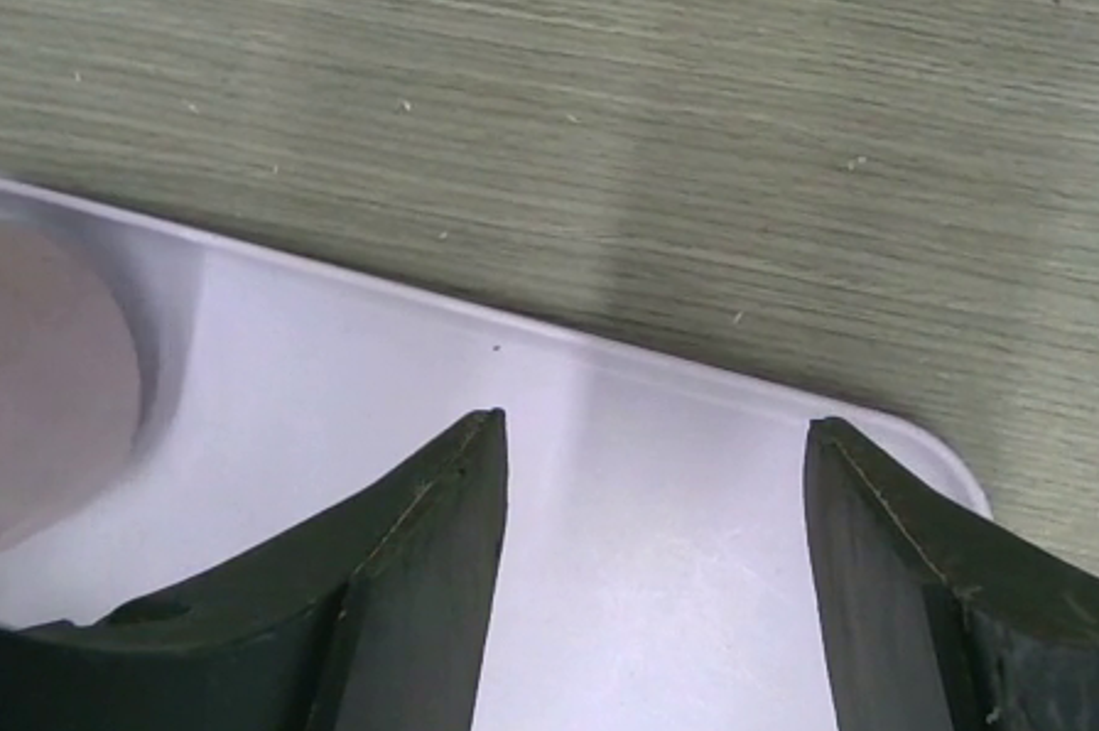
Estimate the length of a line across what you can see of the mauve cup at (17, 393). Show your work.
True size ≈ 7.9 cm
Opposite edges: (17, 226), (17, 543)
Size in pixels = 543 − 226 = 317 px
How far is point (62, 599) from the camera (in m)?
0.270
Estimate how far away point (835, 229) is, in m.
0.239
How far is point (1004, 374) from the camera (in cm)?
23.6
